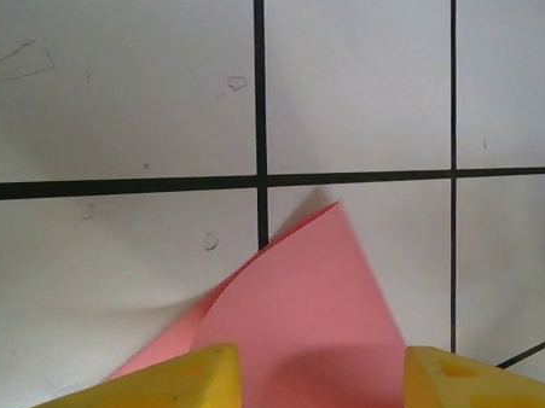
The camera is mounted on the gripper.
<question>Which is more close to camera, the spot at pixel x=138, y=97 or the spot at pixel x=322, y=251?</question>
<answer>The spot at pixel x=138, y=97, I think.</answer>
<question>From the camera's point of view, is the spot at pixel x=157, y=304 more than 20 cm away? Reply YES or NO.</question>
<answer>NO</answer>
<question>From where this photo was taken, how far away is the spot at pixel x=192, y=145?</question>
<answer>It's roughly 13.9 cm from the lens.</answer>
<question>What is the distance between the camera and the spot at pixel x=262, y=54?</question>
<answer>Looks like 15.0 cm.</answer>
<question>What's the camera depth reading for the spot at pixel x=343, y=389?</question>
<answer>That's 17.5 cm.</answer>
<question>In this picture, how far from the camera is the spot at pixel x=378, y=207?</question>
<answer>18.1 cm, roughly.</answer>
